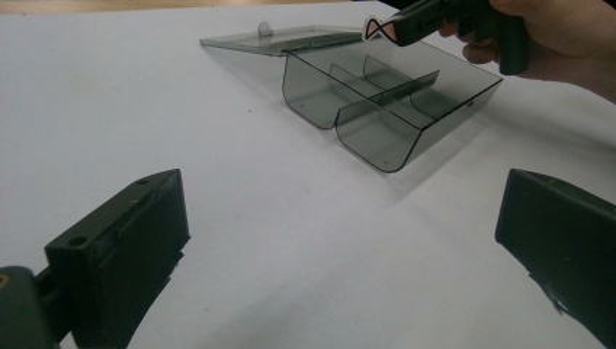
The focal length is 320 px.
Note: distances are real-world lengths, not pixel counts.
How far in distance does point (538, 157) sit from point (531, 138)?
3.7 cm

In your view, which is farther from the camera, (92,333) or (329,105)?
(329,105)

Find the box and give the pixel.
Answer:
[385, 102]

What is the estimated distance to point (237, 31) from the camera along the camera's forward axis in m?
0.377

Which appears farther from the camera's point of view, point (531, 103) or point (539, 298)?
point (531, 103)

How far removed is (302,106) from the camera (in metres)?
0.258

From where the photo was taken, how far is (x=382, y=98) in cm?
27.5

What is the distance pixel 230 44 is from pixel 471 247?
30.1 cm

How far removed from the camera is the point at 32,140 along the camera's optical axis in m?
0.182

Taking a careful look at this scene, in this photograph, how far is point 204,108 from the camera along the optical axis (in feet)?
0.800

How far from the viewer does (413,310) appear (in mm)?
153

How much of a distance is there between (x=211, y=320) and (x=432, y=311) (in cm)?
10.4

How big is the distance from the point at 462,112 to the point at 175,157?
0.727 ft

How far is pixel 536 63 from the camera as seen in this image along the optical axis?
11.88 inches

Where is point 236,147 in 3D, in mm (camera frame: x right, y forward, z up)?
(-49, 216, 19)

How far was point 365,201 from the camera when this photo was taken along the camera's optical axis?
203mm

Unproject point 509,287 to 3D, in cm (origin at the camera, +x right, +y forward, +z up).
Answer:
(11.3, 17.6, -6.3)
